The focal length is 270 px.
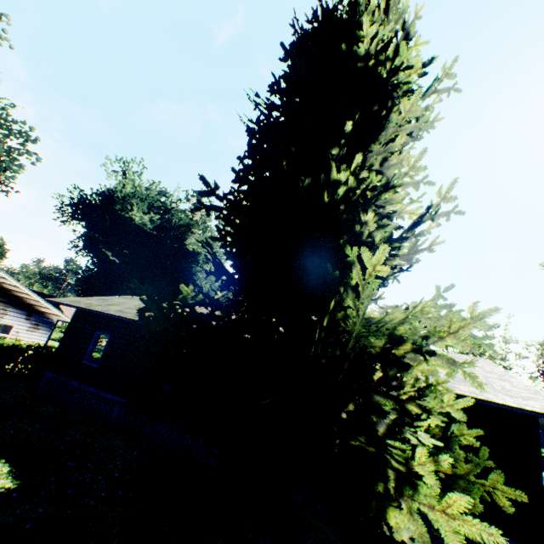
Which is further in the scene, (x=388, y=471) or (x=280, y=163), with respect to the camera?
(x=280, y=163)

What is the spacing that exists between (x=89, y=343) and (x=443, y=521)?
608 inches

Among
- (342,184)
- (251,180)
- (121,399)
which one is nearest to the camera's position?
(342,184)

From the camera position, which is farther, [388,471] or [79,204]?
[79,204]

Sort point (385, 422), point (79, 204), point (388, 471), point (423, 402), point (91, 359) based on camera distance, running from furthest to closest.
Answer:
point (79, 204)
point (91, 359)
point (423, 402)
point (385, 422)
point (388, 471)

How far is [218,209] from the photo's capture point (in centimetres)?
863

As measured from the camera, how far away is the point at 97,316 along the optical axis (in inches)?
567

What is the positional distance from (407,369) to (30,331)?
23812 millimetres

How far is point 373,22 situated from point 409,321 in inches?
414

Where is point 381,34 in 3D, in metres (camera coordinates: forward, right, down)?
(7.32, 2.94, -6.39)

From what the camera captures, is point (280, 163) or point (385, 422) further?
point (280, 163)

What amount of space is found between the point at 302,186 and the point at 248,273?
8.86 feet

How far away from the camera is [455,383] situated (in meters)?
8.80

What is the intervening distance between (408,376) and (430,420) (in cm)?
191

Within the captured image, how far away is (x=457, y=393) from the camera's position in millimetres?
7957

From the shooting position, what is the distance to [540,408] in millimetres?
7574

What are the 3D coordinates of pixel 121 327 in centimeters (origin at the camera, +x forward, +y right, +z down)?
(600, -333, 123)

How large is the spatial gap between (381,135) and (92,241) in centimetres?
2570

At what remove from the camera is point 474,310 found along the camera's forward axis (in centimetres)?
627

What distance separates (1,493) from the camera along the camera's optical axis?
5.96 metres

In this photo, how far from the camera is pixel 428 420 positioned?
5.82 m

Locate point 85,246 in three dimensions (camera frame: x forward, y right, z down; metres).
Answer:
(25.44, -17.45, -2.35)

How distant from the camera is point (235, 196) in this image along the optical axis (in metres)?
7.79
